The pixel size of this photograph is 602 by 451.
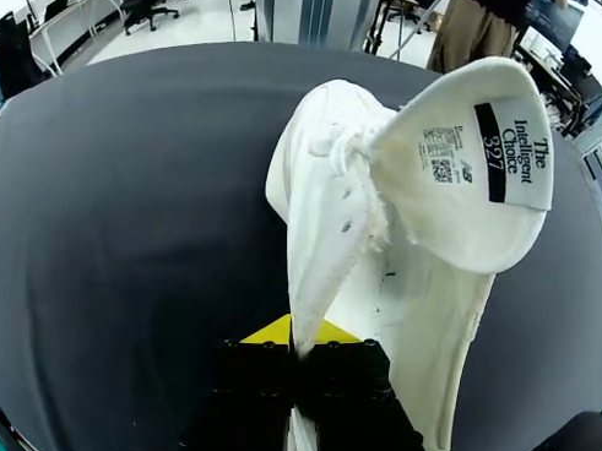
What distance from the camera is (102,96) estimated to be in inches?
10.42

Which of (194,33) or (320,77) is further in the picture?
(194,33)

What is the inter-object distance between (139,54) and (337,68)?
34.6 centimetres

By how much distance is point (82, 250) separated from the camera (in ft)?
0.576

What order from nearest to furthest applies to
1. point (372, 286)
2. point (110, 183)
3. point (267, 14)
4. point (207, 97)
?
point (372, 286)
point (110, 183)
point (207, 97)
point (267, 14)

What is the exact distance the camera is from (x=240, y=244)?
0.640ft

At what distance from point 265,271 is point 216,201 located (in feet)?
0.239

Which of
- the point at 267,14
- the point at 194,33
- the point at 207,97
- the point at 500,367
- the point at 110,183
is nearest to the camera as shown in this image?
the point at 500,367

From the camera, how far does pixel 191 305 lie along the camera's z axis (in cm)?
17.1

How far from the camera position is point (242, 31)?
1.790 meters

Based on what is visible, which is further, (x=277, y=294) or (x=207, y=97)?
(x=207, y=97)

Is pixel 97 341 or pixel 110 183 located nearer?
pixel 97 341

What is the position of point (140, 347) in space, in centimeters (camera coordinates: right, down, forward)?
(-12.0, 9.3, 15.2)

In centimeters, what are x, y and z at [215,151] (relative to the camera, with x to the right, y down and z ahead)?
(-8.2, -7.0, 23.1)

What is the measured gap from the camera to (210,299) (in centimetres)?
17.5

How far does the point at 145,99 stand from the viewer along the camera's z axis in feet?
0.853

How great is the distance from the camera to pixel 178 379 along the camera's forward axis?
14.6cm

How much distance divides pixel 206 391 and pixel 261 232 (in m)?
0.129

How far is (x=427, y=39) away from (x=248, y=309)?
3.270 m

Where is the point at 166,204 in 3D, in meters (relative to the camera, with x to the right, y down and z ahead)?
(-0.117, -0.018, 0.203)

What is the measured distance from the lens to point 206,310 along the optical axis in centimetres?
17.1

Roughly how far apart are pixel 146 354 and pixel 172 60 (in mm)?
388

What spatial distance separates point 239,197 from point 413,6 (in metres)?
3.848
